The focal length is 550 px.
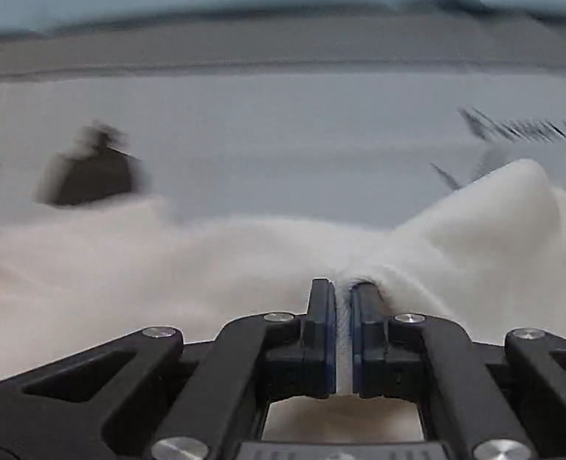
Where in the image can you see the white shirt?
(545,257)

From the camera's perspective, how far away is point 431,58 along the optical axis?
40.0 cm

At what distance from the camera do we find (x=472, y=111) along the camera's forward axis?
0.362 metres

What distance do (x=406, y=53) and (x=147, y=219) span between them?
24.8 centimetres

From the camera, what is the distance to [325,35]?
411 mm

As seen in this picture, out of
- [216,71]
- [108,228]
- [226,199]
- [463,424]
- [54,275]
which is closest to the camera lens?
[463,424]

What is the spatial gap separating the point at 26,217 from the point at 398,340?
0.237 metres

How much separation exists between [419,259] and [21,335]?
0.509ft

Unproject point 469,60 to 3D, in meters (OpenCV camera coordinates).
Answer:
(0.147, -0.133, 0.404)

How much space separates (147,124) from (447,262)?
0.723 feet

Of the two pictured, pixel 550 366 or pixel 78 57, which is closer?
pixel 550 366

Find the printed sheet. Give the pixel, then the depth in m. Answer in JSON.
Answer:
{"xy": [287, 132], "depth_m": 0.338}

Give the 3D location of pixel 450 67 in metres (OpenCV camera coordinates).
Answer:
(0.127, -0.123, 0.395)

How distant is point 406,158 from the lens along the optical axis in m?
0.328

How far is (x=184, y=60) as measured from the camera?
1.243 ft

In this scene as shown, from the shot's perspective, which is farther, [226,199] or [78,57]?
[78,57]

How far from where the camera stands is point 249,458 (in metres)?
0.065

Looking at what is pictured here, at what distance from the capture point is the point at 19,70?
14.22 inches

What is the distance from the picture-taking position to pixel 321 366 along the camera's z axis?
0.344 ft
